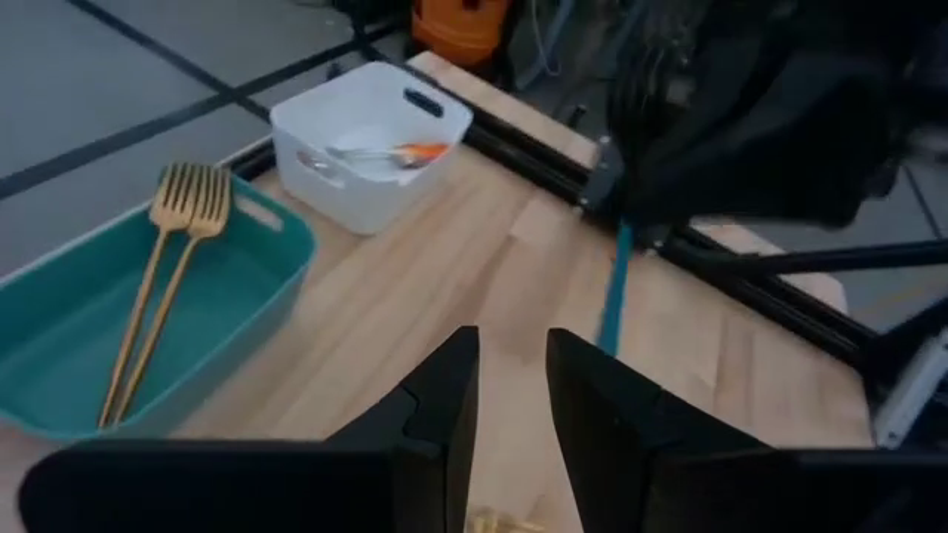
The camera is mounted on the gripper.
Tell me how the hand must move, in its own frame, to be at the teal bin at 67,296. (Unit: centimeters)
30 left, 8 down, 21 forward
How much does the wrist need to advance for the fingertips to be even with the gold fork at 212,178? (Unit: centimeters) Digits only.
28
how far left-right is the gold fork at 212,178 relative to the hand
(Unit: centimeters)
22 left
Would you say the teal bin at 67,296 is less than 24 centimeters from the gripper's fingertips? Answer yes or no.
No.
